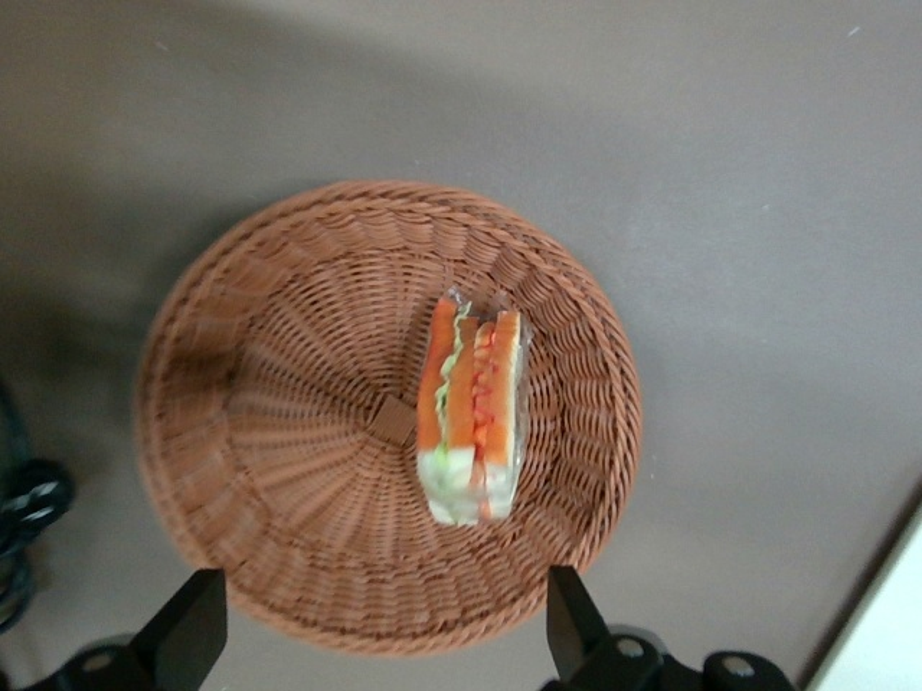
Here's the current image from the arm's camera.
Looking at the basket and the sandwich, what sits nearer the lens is the sandwich.
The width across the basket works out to 28.4 cm.
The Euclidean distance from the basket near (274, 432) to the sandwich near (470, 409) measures 16.0 cm.
